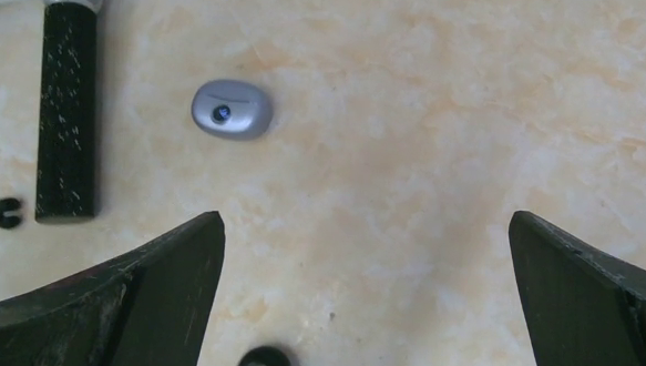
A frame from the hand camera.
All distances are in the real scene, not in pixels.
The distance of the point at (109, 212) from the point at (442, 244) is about 27 cm.
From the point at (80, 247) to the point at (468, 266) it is 31 cm.
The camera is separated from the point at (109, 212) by 41 cm.
